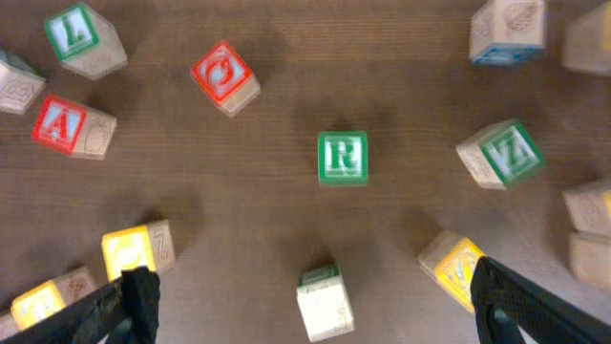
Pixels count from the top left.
Question: How far ahead, along the approach direction, is the wooden block at x=83, y=37 from the gripper fingers?
Answer: 0.151 m or so.

Question: How far are the gripper fingertips from the wood block at x=499, y=154?
Answer: It's 0.161 m.

Question: Where is the wooden block at x=83, y=37 vertically relative to where my hand is pointing, in the wrist camera image?
Answer: Target offset 0.063 m up.

Question: In this wrist-cam shot, is the wooden block at x=83, y=37 on the left or the right side of the fingers?
Answer: Left, I think.

